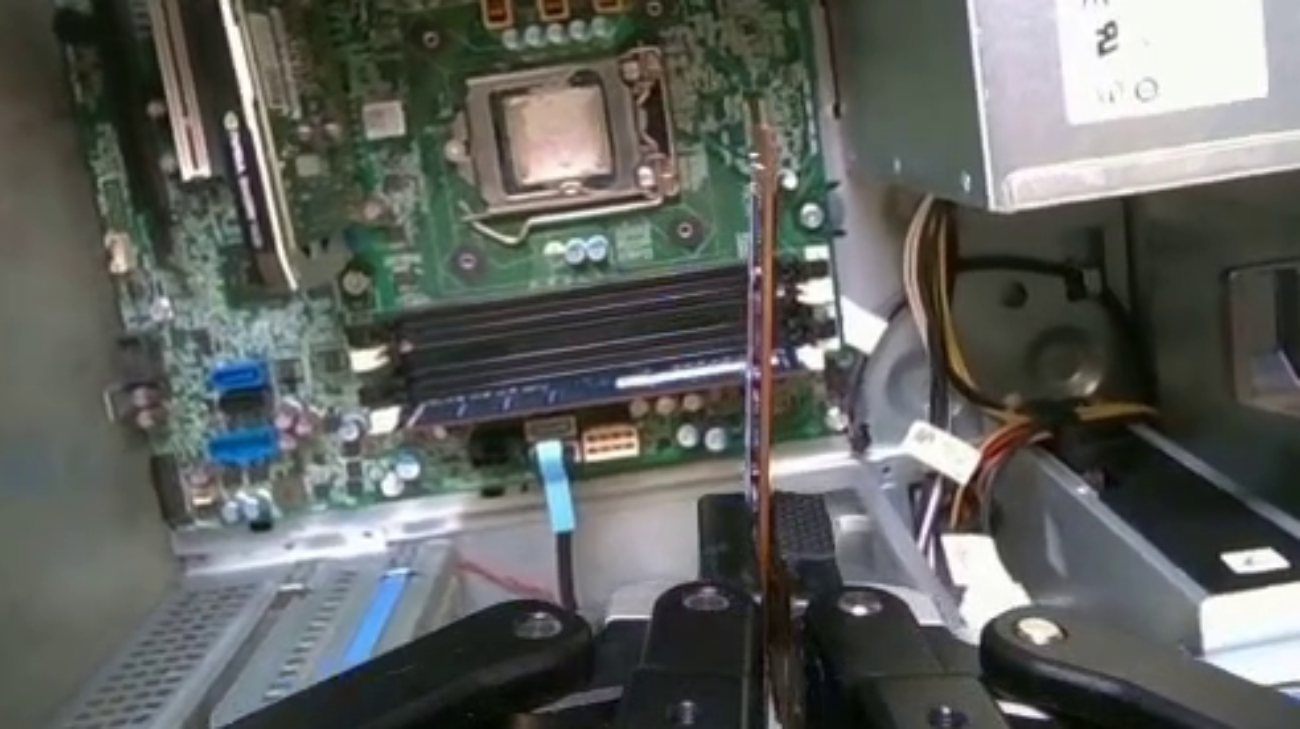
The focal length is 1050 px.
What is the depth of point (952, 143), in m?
0.238
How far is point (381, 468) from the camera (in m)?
0.366
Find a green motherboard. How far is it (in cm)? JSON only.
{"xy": [521, 27], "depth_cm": 34.8}
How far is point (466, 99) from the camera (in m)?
0.350
